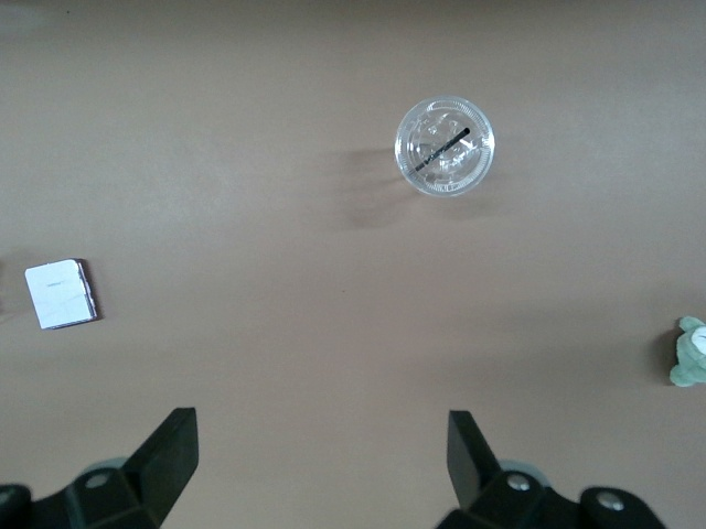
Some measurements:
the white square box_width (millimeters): 78
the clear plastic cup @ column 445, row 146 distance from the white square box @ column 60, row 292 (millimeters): 530
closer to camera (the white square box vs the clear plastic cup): clear plastic cup
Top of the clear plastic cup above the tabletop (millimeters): 171
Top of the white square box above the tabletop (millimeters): 18
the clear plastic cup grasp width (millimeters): 96
